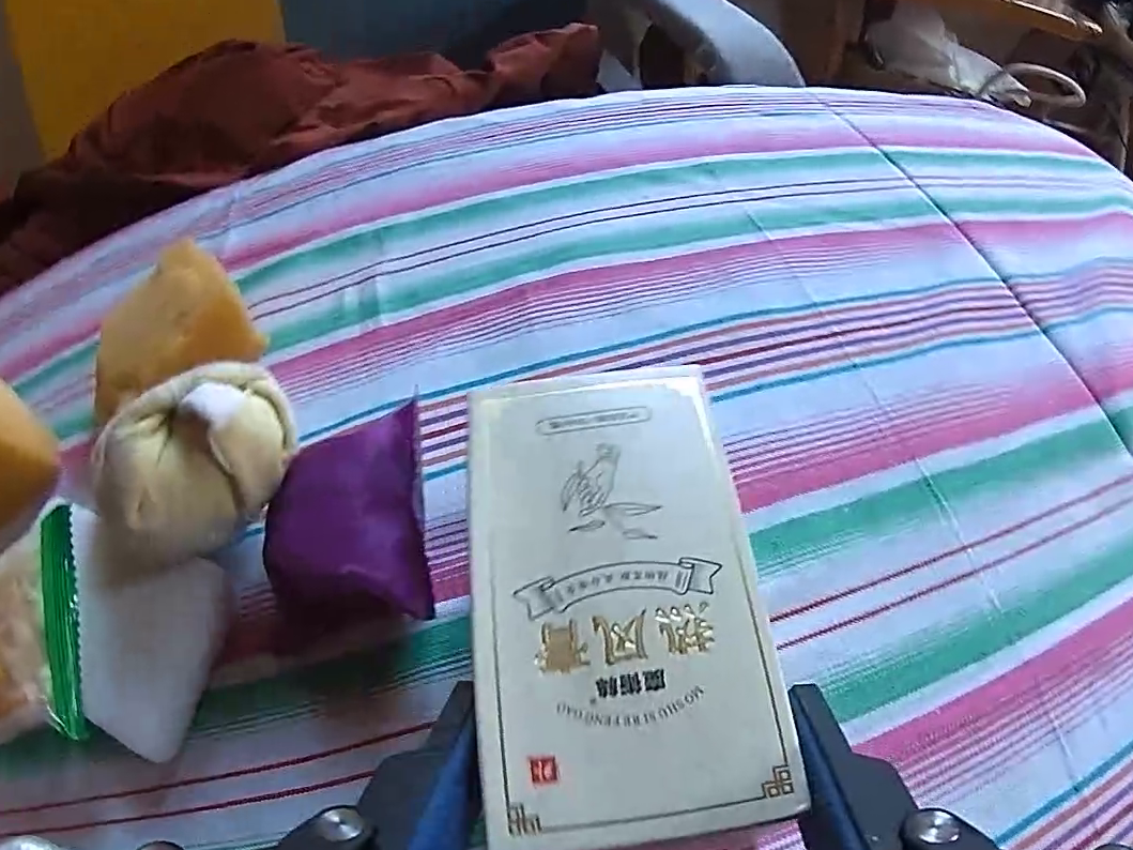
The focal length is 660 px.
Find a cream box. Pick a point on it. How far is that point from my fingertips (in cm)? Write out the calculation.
Where the fingertips would meet: at (640, 705), depth ≈ 12.9 cm
Cream box: at (634, 718), depth ≈ 9.9 cm
Forward = object depth − fingertip depth = 9.9 − 12.9 = -3.0 cm
Right of the fingertips ≈ -0.1 cm
Down from the fingertips ≈ -0.6 cm
Straight-line distance = √(forward² + right² + down²) = √((-3.0)² + (-0.1)² + (-0.6)²) = 3.1 cm
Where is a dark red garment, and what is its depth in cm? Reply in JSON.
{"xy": [236, 109], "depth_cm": 31.8}
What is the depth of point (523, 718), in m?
0.099
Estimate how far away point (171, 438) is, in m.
0.122
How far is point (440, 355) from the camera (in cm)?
20.6
